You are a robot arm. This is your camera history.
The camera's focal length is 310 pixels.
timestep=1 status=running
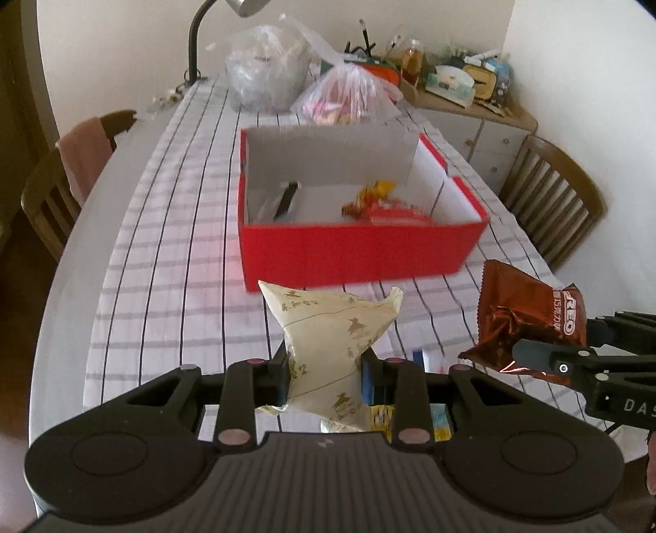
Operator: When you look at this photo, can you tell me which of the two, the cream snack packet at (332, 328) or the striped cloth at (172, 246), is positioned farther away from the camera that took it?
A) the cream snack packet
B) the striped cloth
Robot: B)
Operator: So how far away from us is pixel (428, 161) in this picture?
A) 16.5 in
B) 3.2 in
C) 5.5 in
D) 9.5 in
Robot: A)
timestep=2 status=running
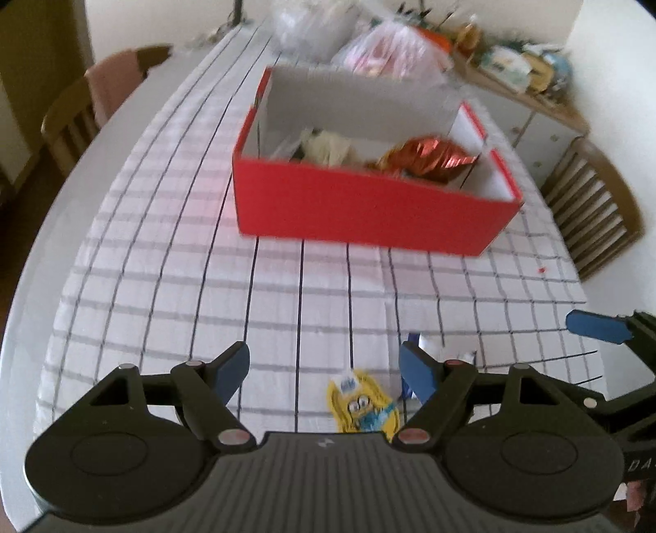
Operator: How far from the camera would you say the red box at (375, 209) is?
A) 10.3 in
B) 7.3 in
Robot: A)
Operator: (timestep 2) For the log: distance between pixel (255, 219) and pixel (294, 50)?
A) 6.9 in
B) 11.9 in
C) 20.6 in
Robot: C)
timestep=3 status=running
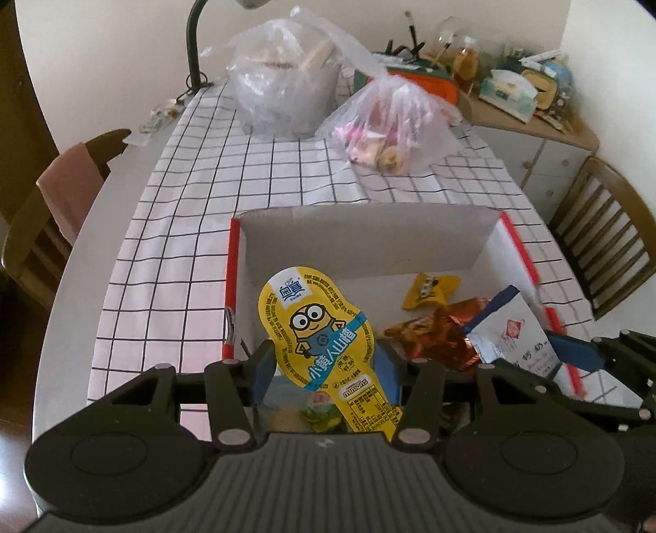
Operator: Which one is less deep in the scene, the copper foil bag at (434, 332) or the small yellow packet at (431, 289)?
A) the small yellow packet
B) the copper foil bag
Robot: B)
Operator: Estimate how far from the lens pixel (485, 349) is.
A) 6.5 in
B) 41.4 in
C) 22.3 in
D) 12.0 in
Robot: A)
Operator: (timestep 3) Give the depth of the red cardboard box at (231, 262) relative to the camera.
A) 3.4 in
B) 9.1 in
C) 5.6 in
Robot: B)
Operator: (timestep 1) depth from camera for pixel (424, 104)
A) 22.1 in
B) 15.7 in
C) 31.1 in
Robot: C)
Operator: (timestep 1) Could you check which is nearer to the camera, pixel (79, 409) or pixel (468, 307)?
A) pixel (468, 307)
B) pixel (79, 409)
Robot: B)
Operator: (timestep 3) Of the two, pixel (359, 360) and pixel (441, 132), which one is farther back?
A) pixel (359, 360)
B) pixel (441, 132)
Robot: B)
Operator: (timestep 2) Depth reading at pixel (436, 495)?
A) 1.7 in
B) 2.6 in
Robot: A)
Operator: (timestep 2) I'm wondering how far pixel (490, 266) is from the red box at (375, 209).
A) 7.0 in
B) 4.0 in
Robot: A)
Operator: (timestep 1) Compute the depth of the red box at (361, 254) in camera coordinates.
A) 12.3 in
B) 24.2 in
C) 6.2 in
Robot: A)
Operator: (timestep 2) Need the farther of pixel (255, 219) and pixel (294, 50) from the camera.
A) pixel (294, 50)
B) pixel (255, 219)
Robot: A)
